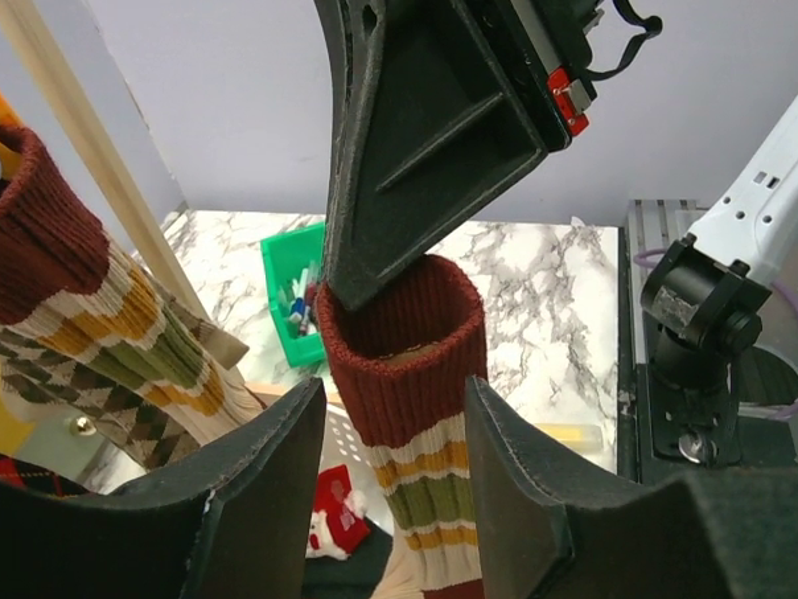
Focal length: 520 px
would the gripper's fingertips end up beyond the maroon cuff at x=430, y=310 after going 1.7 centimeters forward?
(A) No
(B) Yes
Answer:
A
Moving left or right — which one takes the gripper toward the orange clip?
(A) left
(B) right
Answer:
A
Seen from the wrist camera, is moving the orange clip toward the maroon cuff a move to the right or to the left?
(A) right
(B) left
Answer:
A
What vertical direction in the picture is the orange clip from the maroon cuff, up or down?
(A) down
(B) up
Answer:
B
